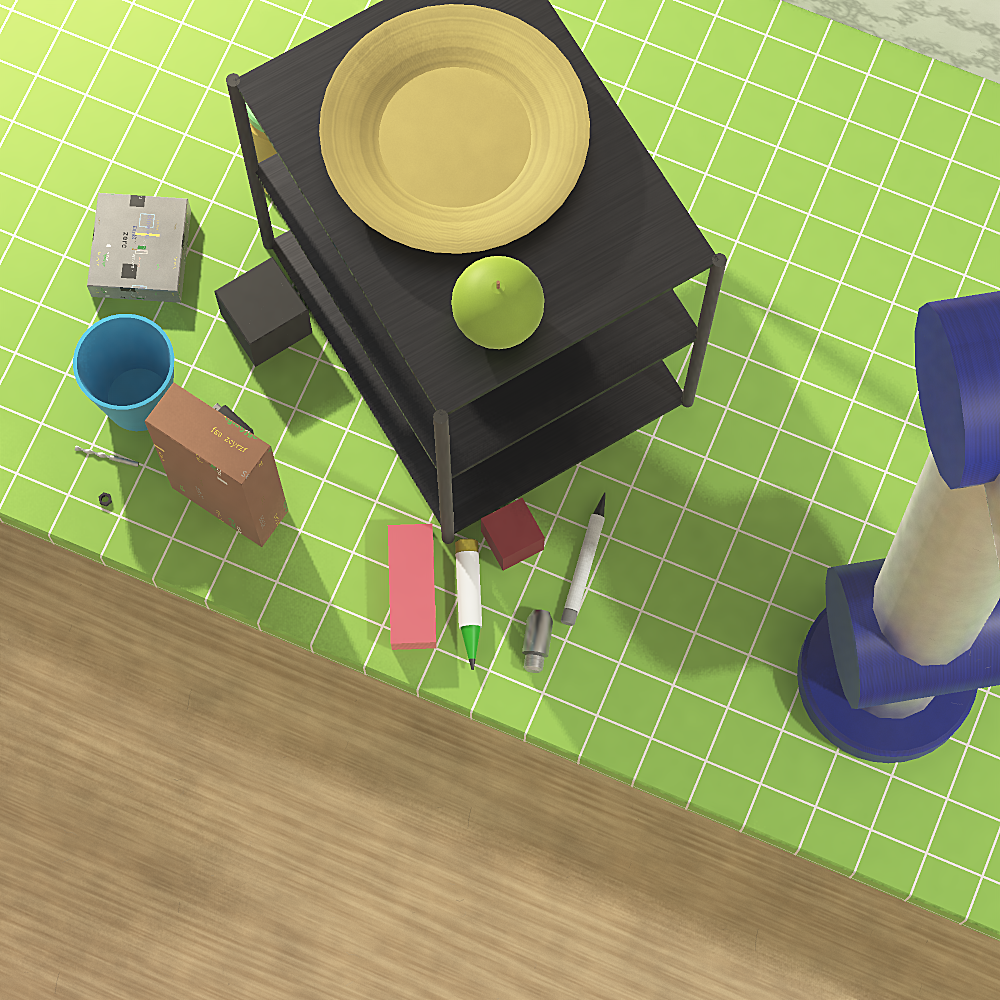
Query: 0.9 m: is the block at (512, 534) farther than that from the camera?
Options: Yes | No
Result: Yes
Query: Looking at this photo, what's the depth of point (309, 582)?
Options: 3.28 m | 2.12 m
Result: 2.12 m
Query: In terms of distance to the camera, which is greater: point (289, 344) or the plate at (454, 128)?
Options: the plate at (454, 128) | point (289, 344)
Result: point (289, 344)
